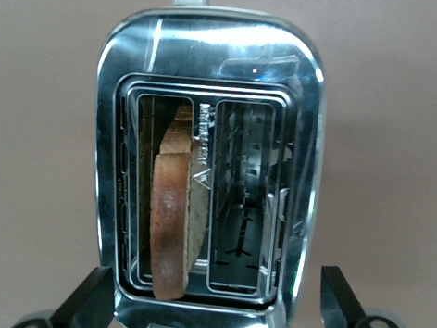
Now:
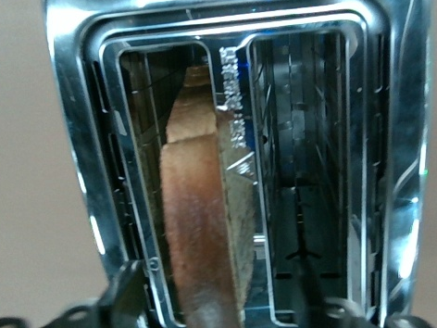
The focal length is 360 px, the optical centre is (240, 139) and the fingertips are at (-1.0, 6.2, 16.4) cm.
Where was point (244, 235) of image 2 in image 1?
[198, 225]
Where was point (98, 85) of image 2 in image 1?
[121, 112]
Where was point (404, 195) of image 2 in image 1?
[298, 211]
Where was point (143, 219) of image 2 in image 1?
[132, 201]
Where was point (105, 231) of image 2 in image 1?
[105, 206]
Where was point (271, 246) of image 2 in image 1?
[215, 237]
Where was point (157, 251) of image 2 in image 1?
[138, 225]
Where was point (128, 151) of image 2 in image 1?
[132, 155]
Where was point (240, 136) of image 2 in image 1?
[204, 157]
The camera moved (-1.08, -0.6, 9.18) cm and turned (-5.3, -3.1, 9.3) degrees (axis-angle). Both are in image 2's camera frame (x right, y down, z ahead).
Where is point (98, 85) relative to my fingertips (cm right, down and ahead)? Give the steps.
In image 1: (121, 112)
Lens distortion: small
Without the rotation = (121, 112) rotated by (5.3, 3.1, -9.3) degrees = (136, 97)
Disparity in x = 136 - 98 = 38 px
Pixels from centre = 136 - 240 = -104 px
Depth = (focal length * move right - pixels from centre * move ahead) / disparity = (360 * (-1.08) - (-104) * 9.18) / 38 = (-388.8 - (-954.72)) / 38 = 565.92 / 38 = 14.9 cm
Right of the camera = (x - centre x) * depth / focal length = (98 - 240) * 14.9 / 360 = -5.9 cm
Down from the camera = (y - centre y) * depth / focal length = (85 - 139) * 14.9 / 360 = -2.2 cm
From the fingertips = (right, down, depth) - fingertips = (-5.9, -2.2, 14.9) - (-1.0, 6.2, 16.4) = (-4.9, -8.4, -1.5) cm
Would the fingertips close on that exact spot? no
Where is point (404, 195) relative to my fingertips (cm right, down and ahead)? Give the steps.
In image 1: (298, 211)
Lens distortion: small
Without the rotation = (298, 211) rotated by (5.3, 3.1, -9.3) degrees = (325, 166)
Disparity in x = 325 - 404 = -79 px
Pixels from centre = 325 - 240 = 85 px
Depth = (focal length * move right - pixels from centre * move ahead) / disparity = (360 * (-1.08) - 85 * 9.18) / (-79) = (-388.8 - 780.3) / (-79) = -1169.1 / (-79) = 14.8 cm
Right of the camera = (x - centre x) * depth / focal length = (404 - 240) * 14.8 / 360 = 6.7 cm
Down from the camera = (y - centre y) * depth / focal length = (195 - 139) * 14.8 / 360 = 2.3 cm
From the fingertips = (right, down, depth) - fingertips = (6.7, 2.3, 14.8) - (-1.0, 6.2, 16.4) = (7.7, -3.9, -1.6) cm
Would the fingertips close on that exact spot? no
